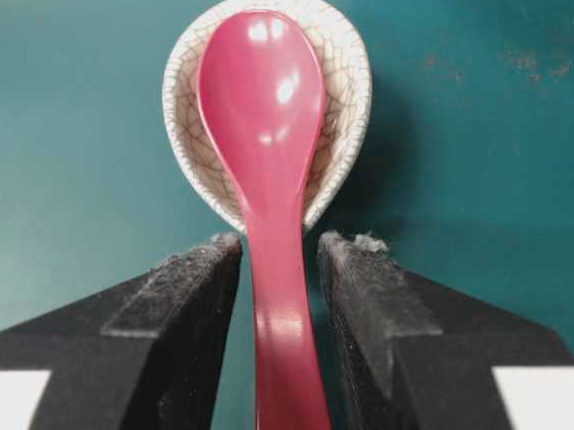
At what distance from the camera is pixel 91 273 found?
7.92 inches

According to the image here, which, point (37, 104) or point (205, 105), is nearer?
point (205, 105)

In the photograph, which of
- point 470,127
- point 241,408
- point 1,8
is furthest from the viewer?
point 1,8

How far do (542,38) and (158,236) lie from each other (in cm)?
14.6

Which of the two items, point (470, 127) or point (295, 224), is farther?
point (470, 127)

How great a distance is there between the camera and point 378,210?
0.20 meters

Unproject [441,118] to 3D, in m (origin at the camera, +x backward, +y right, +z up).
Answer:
(-0.214, 0.050, 0.031)

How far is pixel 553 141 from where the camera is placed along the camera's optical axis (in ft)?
0.67

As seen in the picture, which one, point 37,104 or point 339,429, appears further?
point 37,104

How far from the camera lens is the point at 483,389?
3.08 inches

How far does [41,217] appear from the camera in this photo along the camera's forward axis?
0.21 metres

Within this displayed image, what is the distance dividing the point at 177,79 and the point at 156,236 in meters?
0.05

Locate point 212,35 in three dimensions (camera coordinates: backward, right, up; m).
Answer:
(-0.198, -0.022, 0.054)

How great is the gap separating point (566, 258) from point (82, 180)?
0.15 m

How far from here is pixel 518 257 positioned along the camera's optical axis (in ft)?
0.62

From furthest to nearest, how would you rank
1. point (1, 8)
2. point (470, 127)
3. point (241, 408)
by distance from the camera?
point (1, 8) → point (470, 127) → point (241, 408)

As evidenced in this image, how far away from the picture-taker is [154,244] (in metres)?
0.20

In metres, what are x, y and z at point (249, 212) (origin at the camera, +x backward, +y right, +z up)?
(-0.179, -0.010, 0.001)

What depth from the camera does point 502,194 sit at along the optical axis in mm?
198

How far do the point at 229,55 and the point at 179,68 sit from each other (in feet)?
0.05

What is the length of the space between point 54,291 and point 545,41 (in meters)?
0.18

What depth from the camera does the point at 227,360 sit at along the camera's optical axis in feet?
0.60

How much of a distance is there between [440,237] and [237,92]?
2.91 inches
